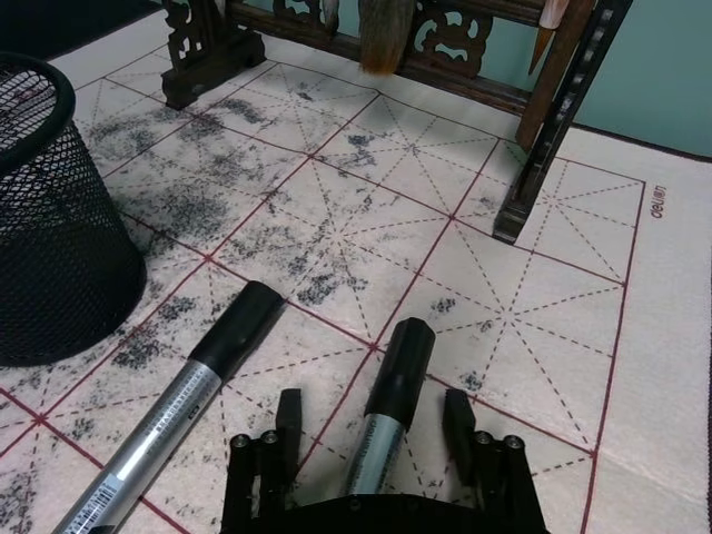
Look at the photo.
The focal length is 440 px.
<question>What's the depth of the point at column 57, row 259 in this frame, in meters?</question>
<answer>Around 0.164m.</answer>
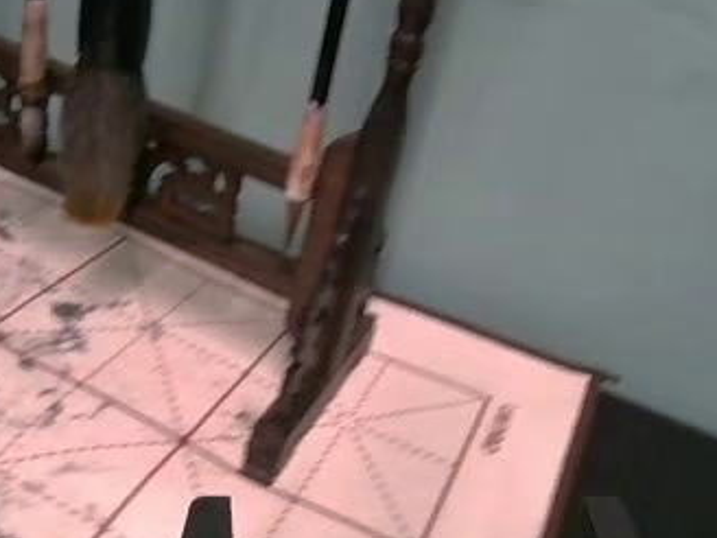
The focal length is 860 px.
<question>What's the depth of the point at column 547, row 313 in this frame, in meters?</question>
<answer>Around 0.431m.</answer>
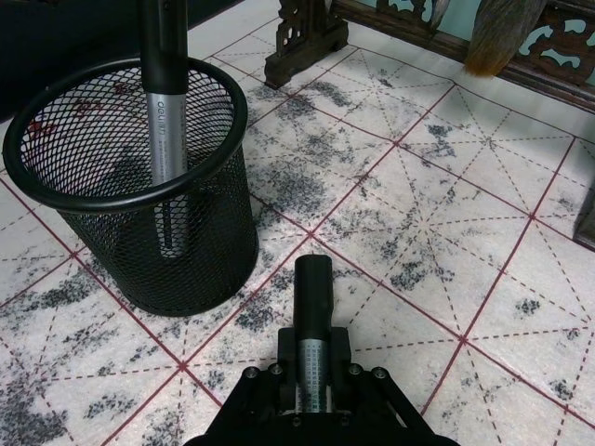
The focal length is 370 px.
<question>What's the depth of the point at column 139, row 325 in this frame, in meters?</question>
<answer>Around 0.189m.</answer>
